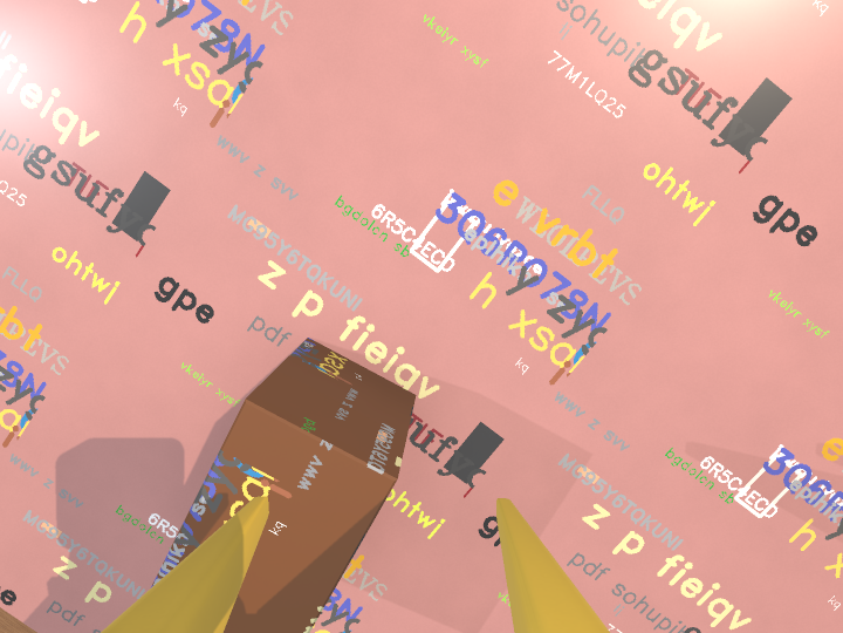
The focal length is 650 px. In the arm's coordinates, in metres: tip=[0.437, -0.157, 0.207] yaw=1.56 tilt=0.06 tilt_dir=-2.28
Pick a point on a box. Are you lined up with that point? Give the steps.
Box: at (310, 480)
Where the gripper would land: (422, 343)
Offset right in the image ≈ -0.030 m
Offset up in the image ≈ -0.023 m
Image right, in the arm's axes = (cos(yaw), sin(yaw)) = (cos(1.56), sin(1.56)) = (0.011, 1.000)
Image up, in the arm's axes = (-sin(yaw), cos(yaw)) = (-1.000, 0.011)
Move = offset right · image right + offset up · image up = -0.030 · (0.011, 1.000) + (-0.023) · (-1.000, 0.011) = (0.023, -0.030) m
New position = tip + move = (0.437, -0.157) + (0.023, -0.030) = (0.460, -0.187) m
Distance to move = √(0.023² + (-0.030)²) = 0.038 m
Lined up (within 0.02 m)? 0.038 ≥ 0.02, so no
